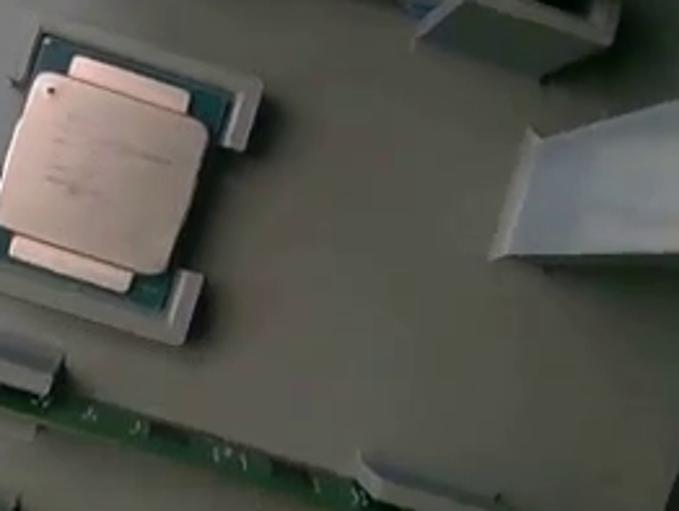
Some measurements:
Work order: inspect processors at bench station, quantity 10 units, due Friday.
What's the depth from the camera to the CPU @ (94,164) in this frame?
approximately 22.6 cm
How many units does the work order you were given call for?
10 units
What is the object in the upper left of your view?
A CPU
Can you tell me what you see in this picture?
A CPU sits in a grey holder on a grey surface, with a green circuit board along the lower left and other grey fixtures around it.
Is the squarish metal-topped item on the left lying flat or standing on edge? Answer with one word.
Flat
